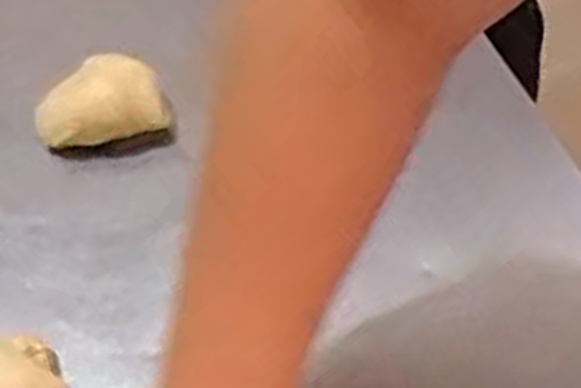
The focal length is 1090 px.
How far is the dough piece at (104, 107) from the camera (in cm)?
59.2
